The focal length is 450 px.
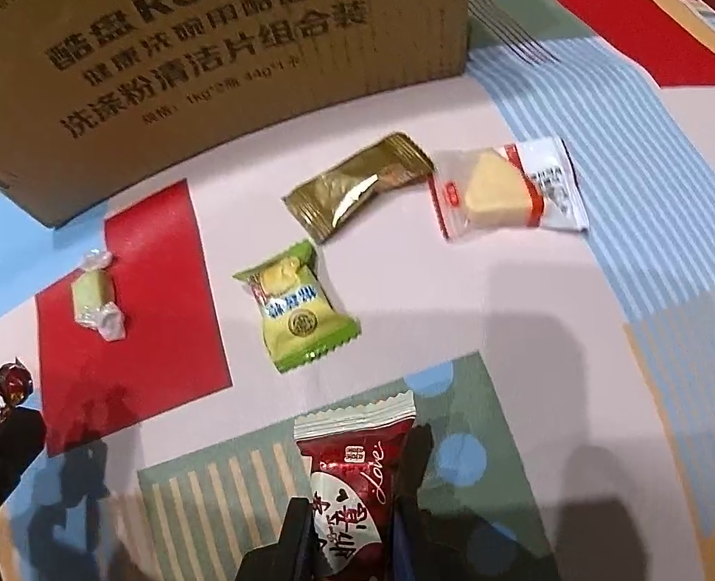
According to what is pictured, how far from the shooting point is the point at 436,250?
6.65 inches

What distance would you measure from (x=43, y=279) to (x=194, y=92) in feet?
0.399

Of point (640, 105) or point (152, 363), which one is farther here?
point (640, 105)

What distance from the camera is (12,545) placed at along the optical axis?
139 millimetres

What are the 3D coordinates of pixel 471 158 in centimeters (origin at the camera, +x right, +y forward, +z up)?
(4.5, 17.6, 5.5)

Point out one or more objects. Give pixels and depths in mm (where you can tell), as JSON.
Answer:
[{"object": "red sachet", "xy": [356, 515], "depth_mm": 96}, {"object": "gold packet", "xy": [360, 186], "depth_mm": 176}, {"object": "green packet", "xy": [297, 312], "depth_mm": 153}, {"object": "clear-wrapped cake", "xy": [507, 190]}]

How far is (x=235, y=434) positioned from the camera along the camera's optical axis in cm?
14.9

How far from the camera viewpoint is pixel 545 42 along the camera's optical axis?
0.729ft

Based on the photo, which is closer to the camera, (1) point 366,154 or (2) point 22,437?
(2) point 22,437

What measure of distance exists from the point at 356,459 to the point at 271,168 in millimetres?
140

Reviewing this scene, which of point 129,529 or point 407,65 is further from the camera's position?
point 407,65

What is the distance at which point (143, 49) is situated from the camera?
5.75 inches

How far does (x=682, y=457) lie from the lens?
0.124m

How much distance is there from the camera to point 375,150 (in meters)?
0.183

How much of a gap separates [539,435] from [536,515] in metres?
0.027

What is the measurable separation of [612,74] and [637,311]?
14.8cm

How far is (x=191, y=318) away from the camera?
0.172 meters

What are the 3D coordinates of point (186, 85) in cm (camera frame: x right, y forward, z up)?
(-7.0, 17.0, 9.0)
